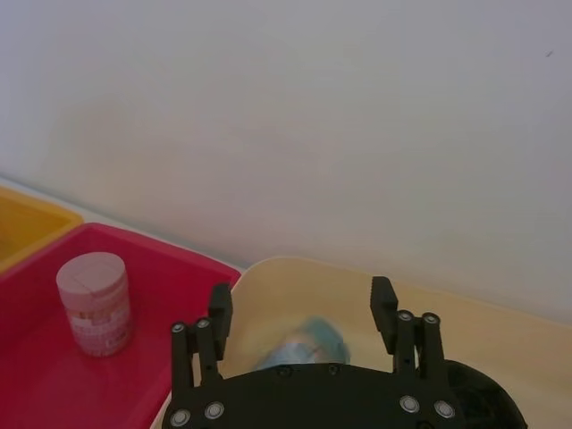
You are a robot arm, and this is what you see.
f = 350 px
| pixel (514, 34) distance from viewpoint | 25.2 cm. |
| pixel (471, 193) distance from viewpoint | 31.2 cm. |
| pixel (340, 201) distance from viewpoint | 35.9 cm. |
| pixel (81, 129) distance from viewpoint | 43.3 cm. |
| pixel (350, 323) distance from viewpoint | 35.6 cm. |
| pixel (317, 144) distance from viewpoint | 33.6 cm. |
